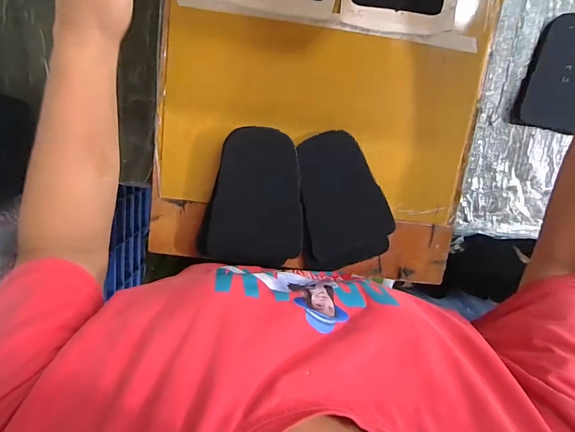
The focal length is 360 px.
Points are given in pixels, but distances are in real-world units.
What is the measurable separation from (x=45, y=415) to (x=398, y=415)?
202 mm

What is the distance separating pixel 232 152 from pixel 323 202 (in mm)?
116

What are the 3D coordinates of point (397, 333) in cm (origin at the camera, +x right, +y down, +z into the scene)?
(8.2, 8.8, 26.8)

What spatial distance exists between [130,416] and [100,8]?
0.24 metres

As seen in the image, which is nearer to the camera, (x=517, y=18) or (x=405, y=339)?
(x=405, y=339)

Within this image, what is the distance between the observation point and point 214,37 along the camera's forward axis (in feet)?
1.24

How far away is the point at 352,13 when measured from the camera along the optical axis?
381mm

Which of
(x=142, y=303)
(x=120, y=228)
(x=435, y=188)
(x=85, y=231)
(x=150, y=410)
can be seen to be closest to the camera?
(x=150, y=410)

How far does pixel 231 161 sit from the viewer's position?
14.95 inches

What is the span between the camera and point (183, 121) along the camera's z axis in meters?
0.39

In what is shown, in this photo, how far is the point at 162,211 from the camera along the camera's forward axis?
410mm

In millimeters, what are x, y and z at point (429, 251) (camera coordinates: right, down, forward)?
(176, 44, 442)

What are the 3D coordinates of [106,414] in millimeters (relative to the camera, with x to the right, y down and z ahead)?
(-94, 103, 187)

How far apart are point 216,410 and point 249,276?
4.37 inches

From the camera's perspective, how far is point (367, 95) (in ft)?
1.30

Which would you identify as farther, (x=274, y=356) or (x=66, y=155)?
(x=66, y=155)

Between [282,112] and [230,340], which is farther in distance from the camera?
[282,112]

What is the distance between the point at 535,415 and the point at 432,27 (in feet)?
1.22

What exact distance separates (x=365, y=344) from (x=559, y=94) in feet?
1.41

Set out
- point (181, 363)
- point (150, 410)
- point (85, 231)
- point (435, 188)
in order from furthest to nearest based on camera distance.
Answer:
point (435, 188) > point (85, 231) > point (181, 363) > point (150, 410)

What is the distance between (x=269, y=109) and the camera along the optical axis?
1.300ft

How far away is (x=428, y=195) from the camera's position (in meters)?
0.42

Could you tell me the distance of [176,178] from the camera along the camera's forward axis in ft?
1.32
